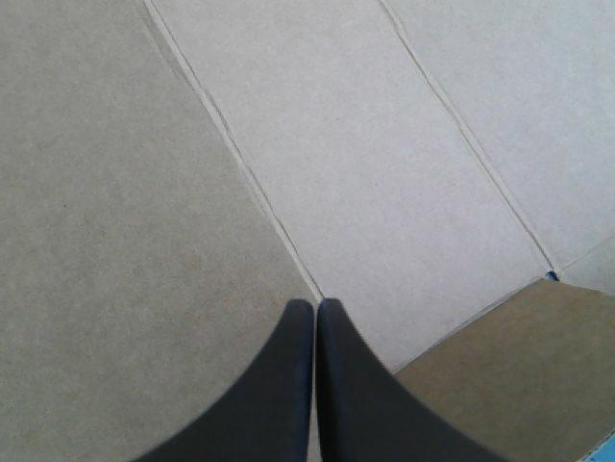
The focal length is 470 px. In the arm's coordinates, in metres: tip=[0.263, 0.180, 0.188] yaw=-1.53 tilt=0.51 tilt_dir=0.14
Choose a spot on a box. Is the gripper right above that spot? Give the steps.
Box: pixel (364, 143)
Spot straight below the gripper: (318, 308)
Gap right in the image ≈ 0.021 m
Gap up in the image ≈ 0.079 m
Image right, in the arm's axes = (cos(yaw), sin(yaw)) = (cos(-1.53), sin(-1.53)) = (0.041, -0.999)
Image up, in the arm's axes = (-sin(yaw), cos(yaw)) = (0.999, 0.041)
Move = gap right × image right + gap up × image up = 0.021 × (0.041, -0.999) + 0.079 × (0.999, 0.041) = (0.080, -0.018) m
Target = tip + move = (0.263, 0.180) + (0.080, -0.018) = (0.343, 0.162) m
Length of the move = √(0.080² + (-0.018)²) = 0.082 m
Lined up (within 0.02 m)? 0.082 ≥ 0.02, so no
